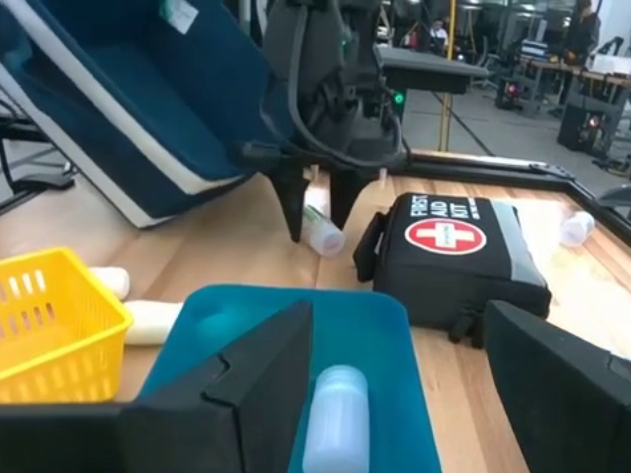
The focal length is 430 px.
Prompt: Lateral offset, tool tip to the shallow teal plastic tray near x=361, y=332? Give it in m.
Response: left by 0.012 metres

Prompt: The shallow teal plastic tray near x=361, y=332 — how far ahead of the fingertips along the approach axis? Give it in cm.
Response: roughly 14.2 centimetres

